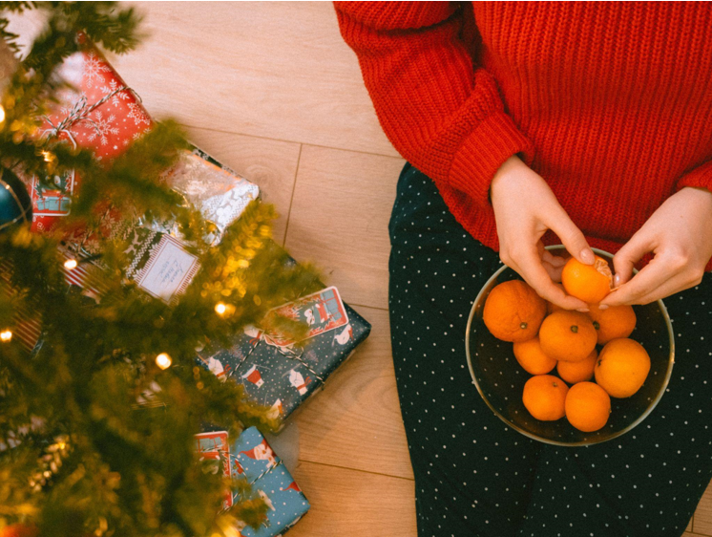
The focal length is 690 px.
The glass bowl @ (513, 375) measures 208 mm across.
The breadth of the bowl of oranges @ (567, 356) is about 208 mm.
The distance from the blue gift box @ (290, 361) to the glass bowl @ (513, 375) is 287 mm.
